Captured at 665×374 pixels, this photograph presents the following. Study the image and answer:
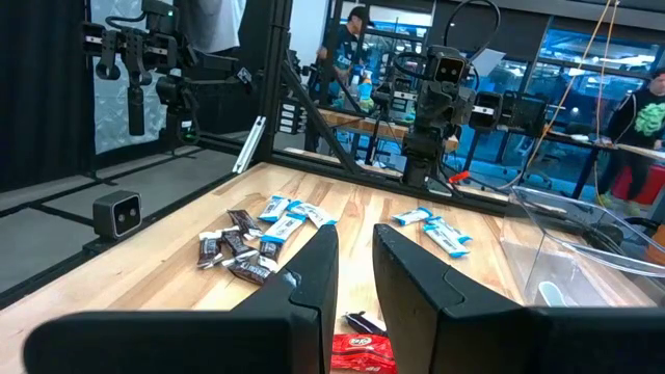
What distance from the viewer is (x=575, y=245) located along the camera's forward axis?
0.38 m

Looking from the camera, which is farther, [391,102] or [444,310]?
[391,102]

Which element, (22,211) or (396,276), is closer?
(396,276)

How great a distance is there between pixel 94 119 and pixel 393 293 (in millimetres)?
2724

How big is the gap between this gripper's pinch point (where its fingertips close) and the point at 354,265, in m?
0.36

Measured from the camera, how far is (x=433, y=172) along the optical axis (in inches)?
30.32

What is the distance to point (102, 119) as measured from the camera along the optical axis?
2.32m

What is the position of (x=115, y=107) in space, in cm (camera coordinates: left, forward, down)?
(152.5, 238.1, -55.2)

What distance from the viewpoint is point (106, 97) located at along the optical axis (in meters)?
2.29

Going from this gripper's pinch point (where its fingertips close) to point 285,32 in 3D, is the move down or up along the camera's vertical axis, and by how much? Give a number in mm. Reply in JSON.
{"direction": "up", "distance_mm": 343}

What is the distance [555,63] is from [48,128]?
4.84 meters

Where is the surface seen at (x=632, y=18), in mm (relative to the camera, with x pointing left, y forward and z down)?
(-3179, 3533, -1760)

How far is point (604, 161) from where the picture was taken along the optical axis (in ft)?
13.10

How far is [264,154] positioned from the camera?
80.8 cm

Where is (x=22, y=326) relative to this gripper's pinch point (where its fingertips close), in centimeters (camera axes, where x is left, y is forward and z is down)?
(26.4, 16.7, 9.8)

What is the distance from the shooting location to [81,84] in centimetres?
208.2

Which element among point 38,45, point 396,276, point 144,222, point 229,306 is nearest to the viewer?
point 396,276

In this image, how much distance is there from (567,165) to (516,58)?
146.9 centimetres

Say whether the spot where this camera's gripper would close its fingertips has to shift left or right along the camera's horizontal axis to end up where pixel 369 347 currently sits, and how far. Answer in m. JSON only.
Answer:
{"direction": "right", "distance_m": 0.023}

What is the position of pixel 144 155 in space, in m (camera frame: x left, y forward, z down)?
(1.529, 2.771, -0.247)

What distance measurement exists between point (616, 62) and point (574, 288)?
14.901 ft

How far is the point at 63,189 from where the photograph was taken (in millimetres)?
2154

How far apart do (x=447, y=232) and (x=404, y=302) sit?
54.3 cm

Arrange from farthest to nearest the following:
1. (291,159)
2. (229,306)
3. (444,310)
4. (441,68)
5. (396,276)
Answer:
(291,159) → (441,68) → (229,306) → (396,276) → (444,310)

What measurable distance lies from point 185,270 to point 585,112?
477.0 centimetres

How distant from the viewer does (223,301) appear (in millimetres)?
345
